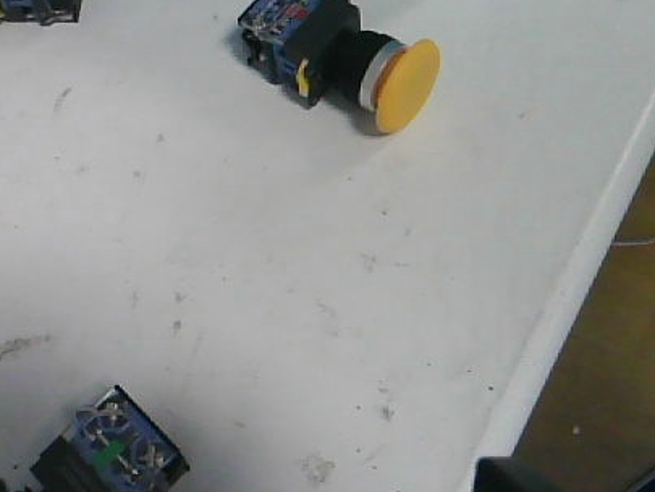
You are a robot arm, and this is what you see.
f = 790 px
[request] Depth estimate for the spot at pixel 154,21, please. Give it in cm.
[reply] Depth: 36.1 centimeters.
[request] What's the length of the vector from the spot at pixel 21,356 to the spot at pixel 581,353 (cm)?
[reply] Estimated: 91.8 centimeters.
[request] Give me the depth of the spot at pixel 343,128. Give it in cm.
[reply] 33.2 centimeters from the camera.
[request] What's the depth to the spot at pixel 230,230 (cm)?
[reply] Approximately 31.5 centimeters.
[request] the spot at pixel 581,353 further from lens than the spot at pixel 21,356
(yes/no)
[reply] Yes
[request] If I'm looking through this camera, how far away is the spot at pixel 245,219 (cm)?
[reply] The depth is 31.7 centimeters.
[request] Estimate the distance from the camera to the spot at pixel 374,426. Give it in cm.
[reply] I'd estimate 28.1 centimeters.
